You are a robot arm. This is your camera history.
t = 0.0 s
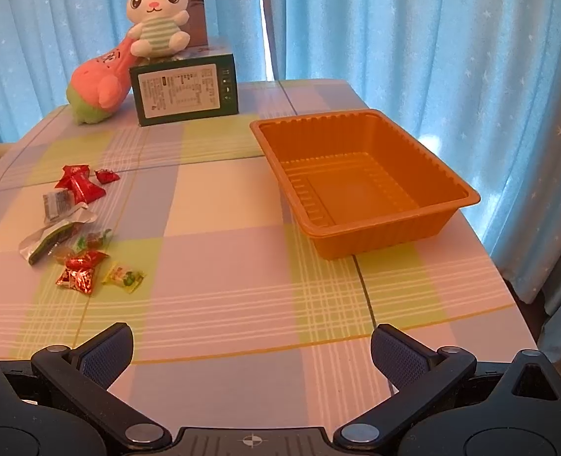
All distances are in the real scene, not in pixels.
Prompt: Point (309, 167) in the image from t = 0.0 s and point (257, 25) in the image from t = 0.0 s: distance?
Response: 507 mm.

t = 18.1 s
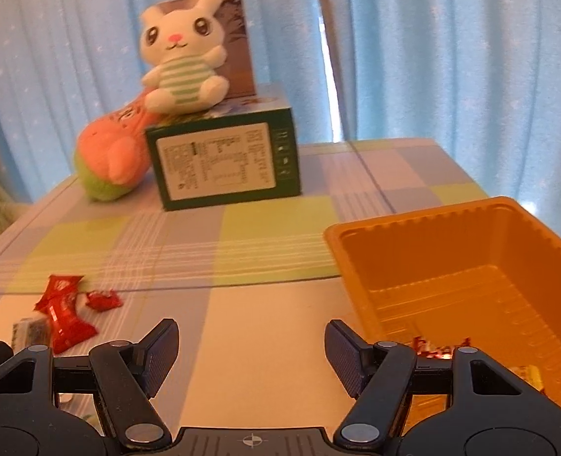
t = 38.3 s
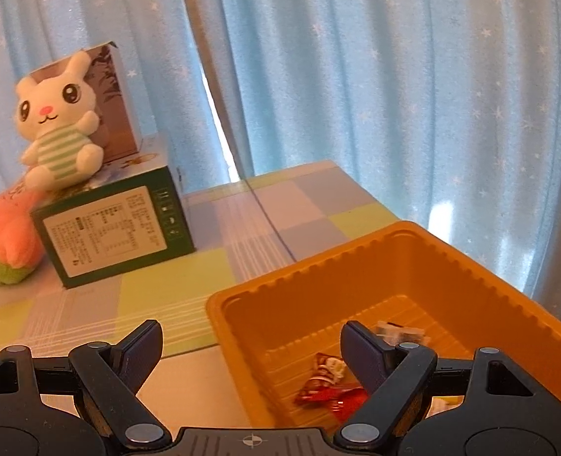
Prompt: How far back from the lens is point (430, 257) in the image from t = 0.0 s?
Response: 393 mm.

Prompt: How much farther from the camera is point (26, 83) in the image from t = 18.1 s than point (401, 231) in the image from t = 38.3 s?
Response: 602 mm.

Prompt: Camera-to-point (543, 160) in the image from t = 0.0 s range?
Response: 971 mm.

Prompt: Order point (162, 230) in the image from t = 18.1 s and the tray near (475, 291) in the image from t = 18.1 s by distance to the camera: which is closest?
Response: The tray near (475, 291) in the image from t = 18.1 s.

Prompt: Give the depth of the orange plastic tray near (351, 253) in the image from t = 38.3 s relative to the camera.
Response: 331 mm.

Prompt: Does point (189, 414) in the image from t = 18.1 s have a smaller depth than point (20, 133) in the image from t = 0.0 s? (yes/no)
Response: Yes.

